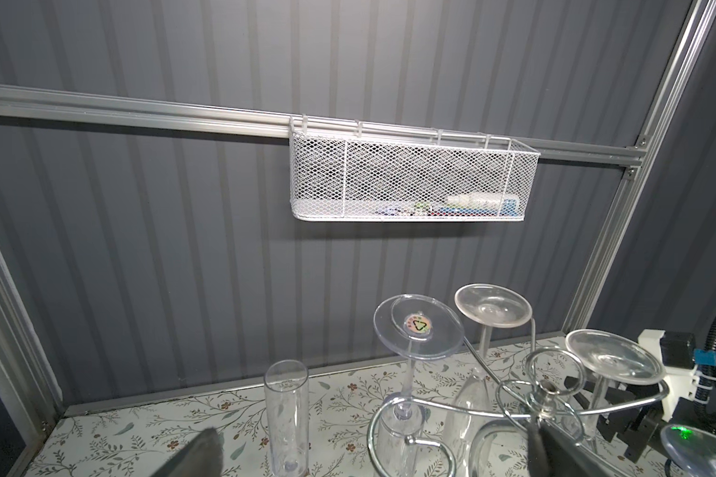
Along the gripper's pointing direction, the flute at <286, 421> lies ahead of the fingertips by 6.9 inches.
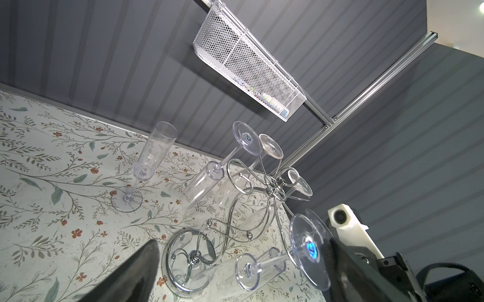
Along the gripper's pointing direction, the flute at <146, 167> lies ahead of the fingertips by 10.2 inches.
